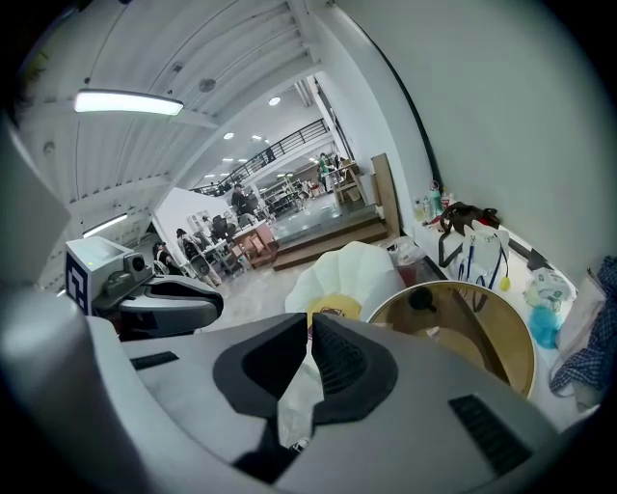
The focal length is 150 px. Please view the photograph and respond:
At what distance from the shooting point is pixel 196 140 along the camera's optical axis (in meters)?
2.000

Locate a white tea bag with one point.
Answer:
[297,400]

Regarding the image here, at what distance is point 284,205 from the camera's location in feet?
15.772

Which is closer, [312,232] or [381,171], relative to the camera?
[381,171]

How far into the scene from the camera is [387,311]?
550 millimetres

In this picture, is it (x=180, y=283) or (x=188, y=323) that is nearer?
(x=188, y=323)

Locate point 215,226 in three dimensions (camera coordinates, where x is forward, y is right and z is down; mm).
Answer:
(3772, -2729, -486)

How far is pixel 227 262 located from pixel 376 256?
3241mm

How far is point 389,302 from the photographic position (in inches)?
21.88

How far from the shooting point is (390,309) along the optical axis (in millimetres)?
552

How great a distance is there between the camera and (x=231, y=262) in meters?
3.167

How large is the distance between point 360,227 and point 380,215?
0.391m

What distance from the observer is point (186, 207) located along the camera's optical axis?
397.6 cm

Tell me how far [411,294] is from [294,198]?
469.7 centimetres

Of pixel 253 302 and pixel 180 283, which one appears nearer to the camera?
pixel 180 283

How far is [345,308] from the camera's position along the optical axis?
0.893 m

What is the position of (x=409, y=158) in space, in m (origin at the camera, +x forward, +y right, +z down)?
(0.909, 0.757, -0.648)

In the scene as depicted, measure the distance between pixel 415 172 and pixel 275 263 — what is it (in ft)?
7.254
